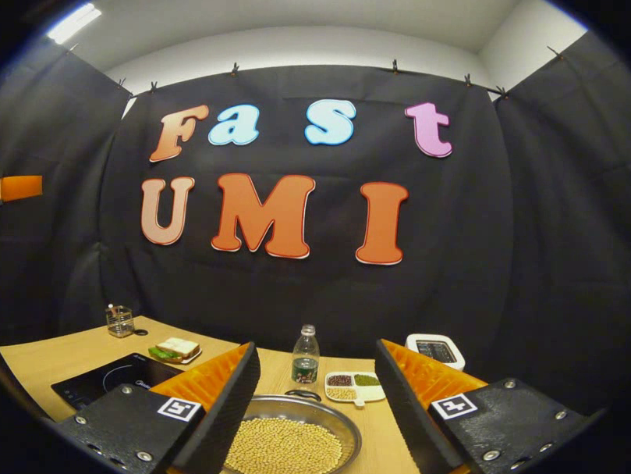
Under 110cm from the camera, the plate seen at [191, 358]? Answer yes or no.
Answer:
Yes.
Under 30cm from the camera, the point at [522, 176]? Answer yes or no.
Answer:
No.
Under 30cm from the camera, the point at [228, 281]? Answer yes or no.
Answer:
No.
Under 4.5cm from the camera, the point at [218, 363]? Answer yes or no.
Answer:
No.
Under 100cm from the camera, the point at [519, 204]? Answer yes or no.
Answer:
Yes.
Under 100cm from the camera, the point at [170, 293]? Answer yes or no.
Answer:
Yes.
